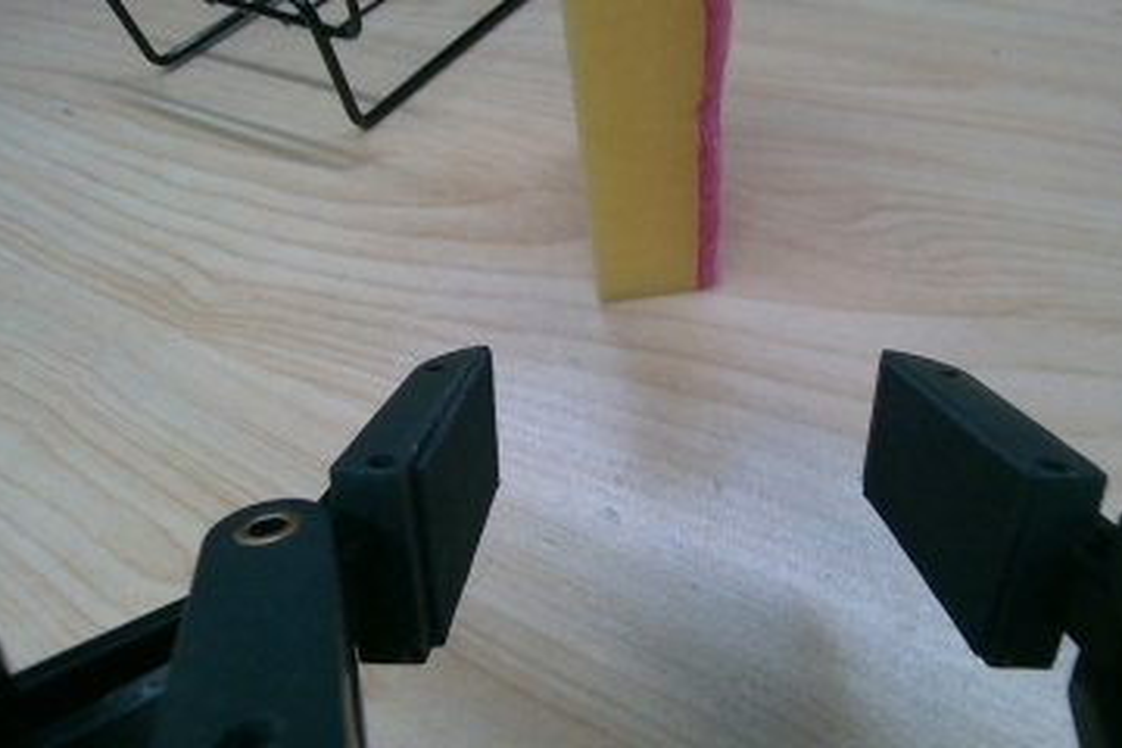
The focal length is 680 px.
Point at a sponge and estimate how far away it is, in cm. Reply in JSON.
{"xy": [646, 45], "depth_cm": 12.0}
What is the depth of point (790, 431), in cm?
14.9
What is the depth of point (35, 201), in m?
0.221
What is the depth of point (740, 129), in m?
0.215
